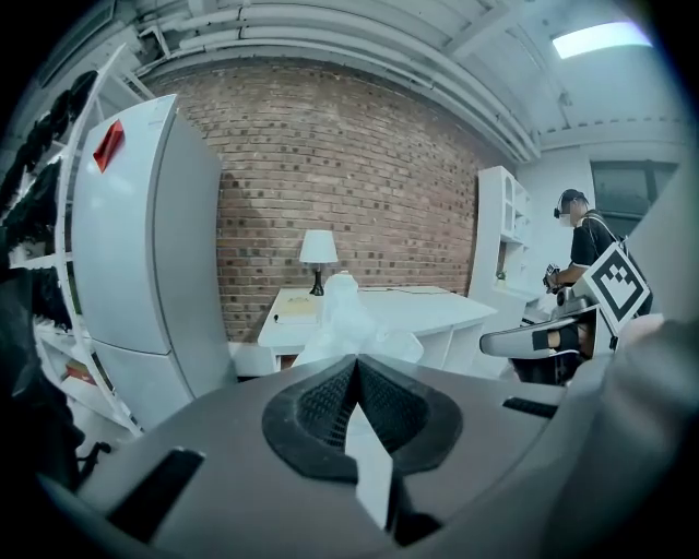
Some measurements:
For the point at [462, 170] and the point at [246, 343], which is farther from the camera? point at [462, 170]
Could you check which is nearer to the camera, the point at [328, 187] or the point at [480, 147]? point at [328, 187]
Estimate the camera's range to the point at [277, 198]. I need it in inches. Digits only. 35.0
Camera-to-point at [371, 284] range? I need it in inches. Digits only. 46.9
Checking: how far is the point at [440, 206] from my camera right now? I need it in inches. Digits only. 49.1
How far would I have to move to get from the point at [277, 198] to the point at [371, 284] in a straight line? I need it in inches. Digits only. 33.4
